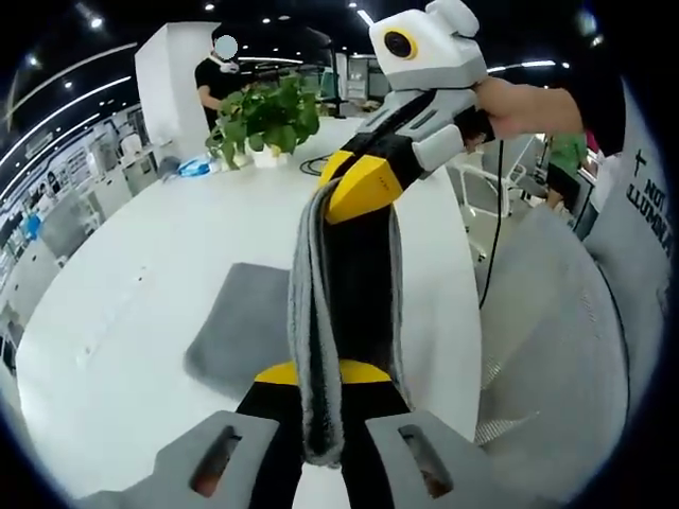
Q: Range to the surface at (469, 284)?
A: 313 millimetres
Q: In terms of distance from the camera, by what margin does the surface at (314, 107) exceed the surface at (306, 348)?
A: 477 millimetres
Q: Give the depth of the surface at (438, 283) relative to the camera.
A: 318 millimetres
Q: is the camera less than 400 millimetres away from the surface at (514, 312)
A: Yes
Q: What distance separates the surface at (448, 292) from the surface at (438, 283)?
A: 21 millimetres
